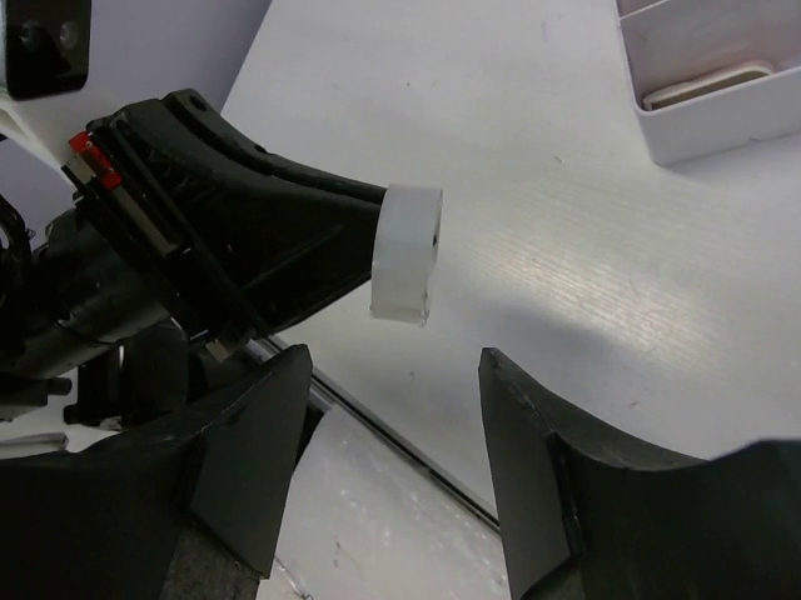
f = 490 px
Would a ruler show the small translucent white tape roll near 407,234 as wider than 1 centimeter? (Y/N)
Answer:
Y
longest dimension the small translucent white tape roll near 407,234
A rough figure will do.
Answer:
5 centimeters
